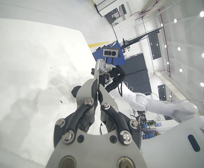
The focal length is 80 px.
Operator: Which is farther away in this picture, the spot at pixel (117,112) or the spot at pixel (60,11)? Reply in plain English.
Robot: Given the spot at pixel (117,112) and the spot at pixel (60,11), the farther one from the lens is the spot at pixel (60,11).
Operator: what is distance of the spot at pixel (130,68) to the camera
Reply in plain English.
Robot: Measured from the camera, the spot at pixel (130,68) is 395 cm away.
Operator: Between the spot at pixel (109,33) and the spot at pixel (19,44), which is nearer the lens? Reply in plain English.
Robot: In the depth comparison of the spot at pixel (19,44) and the spot at pixel (109,33), the closer one is the spot at pixel (19,44).
